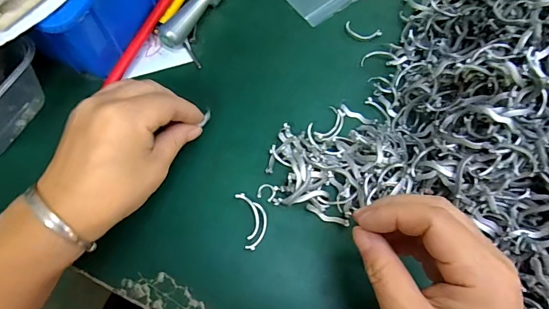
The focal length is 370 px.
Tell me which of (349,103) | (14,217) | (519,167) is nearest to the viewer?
(14,217)

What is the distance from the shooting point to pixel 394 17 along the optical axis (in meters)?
0.346

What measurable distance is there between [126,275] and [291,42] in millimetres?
236

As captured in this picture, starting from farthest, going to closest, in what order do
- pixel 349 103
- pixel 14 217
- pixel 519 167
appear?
pixel 349 103 > pixel 519 167 > pixel 14 217

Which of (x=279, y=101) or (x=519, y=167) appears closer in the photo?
(x=519, y=167)

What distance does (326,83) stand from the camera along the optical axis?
32.1cm

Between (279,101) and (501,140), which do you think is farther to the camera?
(279,101)

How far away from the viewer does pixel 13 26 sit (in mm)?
226

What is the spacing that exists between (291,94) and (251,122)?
0.141ft

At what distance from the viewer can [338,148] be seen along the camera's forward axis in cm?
29.4

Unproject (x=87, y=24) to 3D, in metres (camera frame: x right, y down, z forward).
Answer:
(-0.137, -0.095, 0.270)

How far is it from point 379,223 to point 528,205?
0.450 ft

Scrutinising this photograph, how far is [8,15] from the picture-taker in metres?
0.224

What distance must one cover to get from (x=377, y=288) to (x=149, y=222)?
0.165 m

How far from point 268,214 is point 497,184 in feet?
0.532

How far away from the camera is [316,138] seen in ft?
0.964

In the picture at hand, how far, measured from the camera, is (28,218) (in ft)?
0.696

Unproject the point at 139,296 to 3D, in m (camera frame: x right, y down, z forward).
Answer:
(-0.094, 0.099, 0.257)

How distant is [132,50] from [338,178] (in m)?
0.203

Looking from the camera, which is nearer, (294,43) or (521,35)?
(521,35)

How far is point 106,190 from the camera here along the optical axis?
0.217m

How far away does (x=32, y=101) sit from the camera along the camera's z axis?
30.4 cm

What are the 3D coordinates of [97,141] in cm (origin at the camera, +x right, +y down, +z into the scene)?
(-10.2, -0.7, 21.2)
